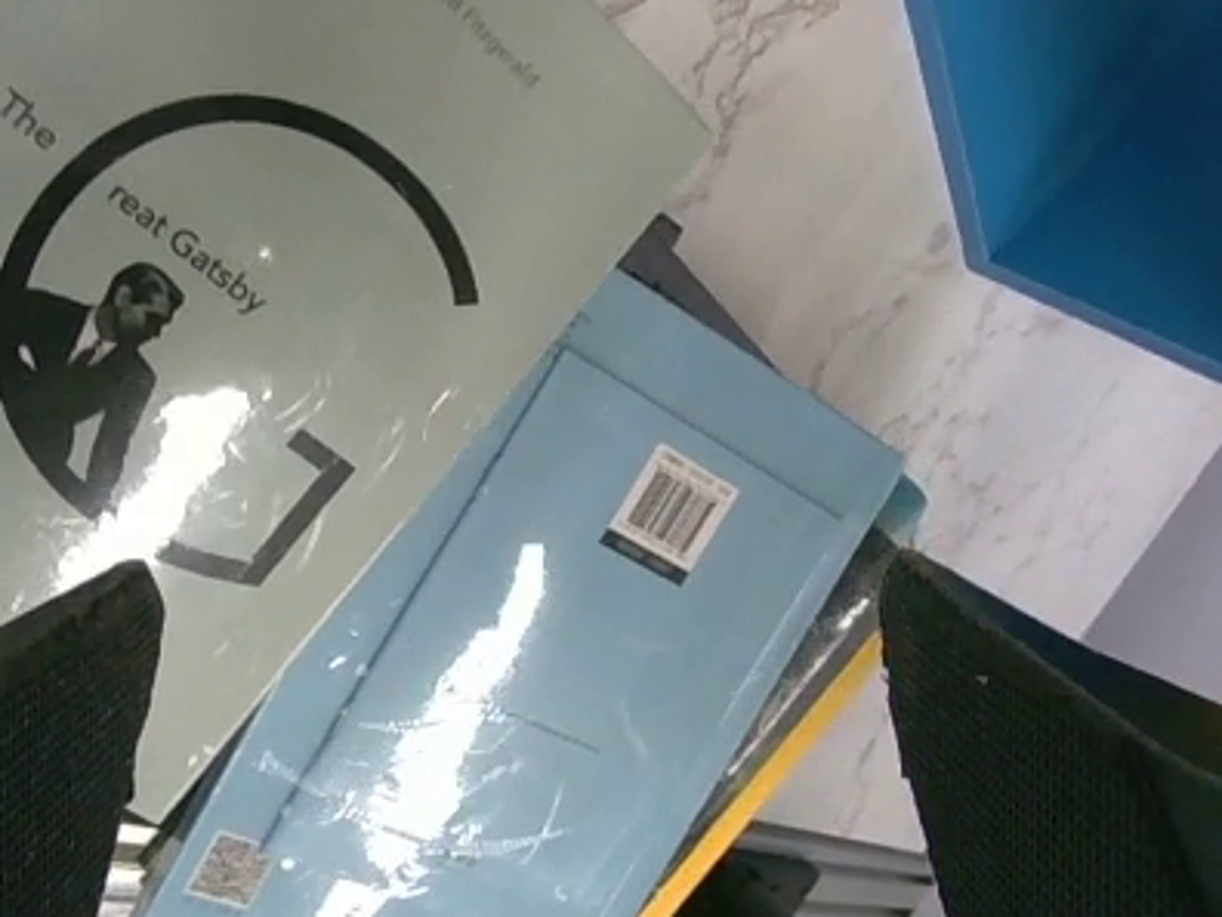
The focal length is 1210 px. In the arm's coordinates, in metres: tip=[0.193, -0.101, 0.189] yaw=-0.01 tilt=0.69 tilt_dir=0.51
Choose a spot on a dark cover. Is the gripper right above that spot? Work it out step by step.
Dark cover: pixel (668, 263)
Where the gripper would land: (106, 219)
Gap right in the image ≈ 0.155 m
Gap up in the image ≈ -0.049 m
Image right, in the arm's axes = (cos(yaw), sin(yaw)) = (cos(-0.01), sin(-0.01)) = (1.000, -0.010)
Image up, in the arm's axes = (-sin(yaw), cos(yaw)) = (0.010, 1.000)
Move = gap right × image right + gap up × image up = 0.155 × (1.000, -0.010) + (-0.049) × (0.010, 1.000) = (0.155, -0.051) m
New position = tip + move = (0.193, -0.101) + (0.155, -0.051) = (0.348, -0.152) m
Length of the move = √(0.155² + (-0.051)²) = 0.163 m
Lined up (within 0.02 m)? 0.163 ≥ 0.02, so no
